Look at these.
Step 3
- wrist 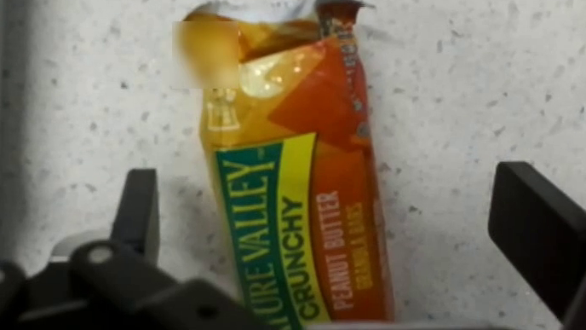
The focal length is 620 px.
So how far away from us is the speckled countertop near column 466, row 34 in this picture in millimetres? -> 175
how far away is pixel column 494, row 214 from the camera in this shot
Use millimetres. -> 168
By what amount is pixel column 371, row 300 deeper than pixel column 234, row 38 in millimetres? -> 24
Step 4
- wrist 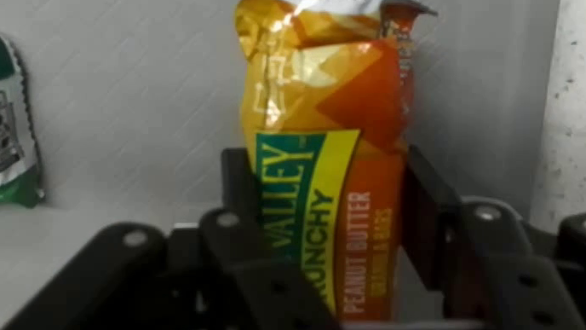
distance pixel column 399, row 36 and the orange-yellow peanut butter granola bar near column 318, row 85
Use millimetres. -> 22
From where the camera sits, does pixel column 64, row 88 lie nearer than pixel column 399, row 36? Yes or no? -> no
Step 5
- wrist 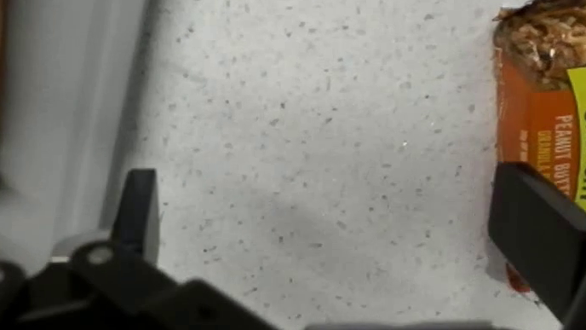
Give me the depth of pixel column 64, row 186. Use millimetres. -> 241
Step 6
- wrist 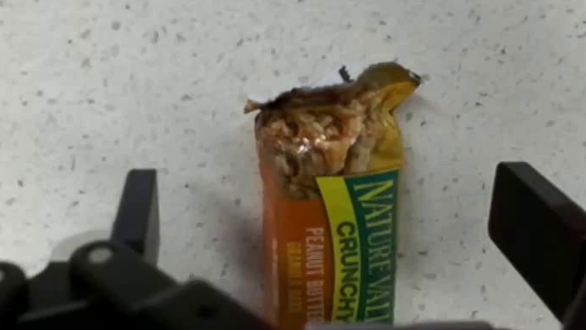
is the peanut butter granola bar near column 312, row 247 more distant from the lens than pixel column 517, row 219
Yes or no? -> yes
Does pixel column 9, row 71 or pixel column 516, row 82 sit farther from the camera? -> pixel column 516, row 82
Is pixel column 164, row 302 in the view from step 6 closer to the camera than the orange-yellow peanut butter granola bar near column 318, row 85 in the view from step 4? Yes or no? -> yes
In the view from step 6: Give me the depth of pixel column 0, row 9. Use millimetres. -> 172
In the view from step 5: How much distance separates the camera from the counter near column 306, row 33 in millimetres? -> 229
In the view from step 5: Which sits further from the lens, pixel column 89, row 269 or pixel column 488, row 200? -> pixel column 488, row 200
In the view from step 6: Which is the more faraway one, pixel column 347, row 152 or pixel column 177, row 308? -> pixel column 347, row 152
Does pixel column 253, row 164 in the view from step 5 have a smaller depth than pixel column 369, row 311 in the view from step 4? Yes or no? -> no
